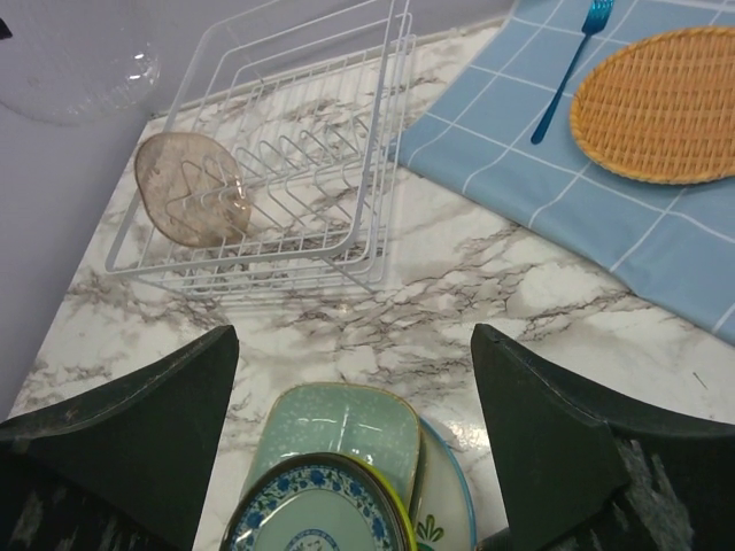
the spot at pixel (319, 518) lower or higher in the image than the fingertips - lower
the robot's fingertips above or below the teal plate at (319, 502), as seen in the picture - above
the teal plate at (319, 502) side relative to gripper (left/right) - left
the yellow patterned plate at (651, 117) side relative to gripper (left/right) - right
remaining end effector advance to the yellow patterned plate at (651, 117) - 294 mm
